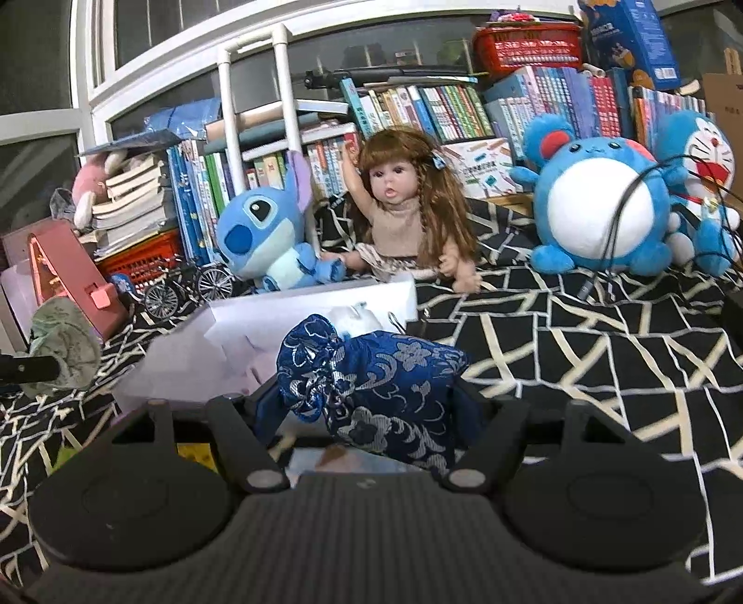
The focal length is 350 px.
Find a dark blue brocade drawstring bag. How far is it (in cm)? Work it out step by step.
Pixel: (380, 389)
Endpoints: (277, 366), (452, 411)
Apparent span = sqrt((452 - 277)^2 + (411 - 366)^2) = 181 px
True span: about 7.5 cm
Distance = focal length * true span / apparent span = 350 * 7.5 / 181 = 14.5 cm
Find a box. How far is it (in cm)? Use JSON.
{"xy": [481, 164], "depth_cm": 52.1}
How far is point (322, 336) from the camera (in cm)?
15.7
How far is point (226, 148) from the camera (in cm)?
54.5
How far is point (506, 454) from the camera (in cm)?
6.9
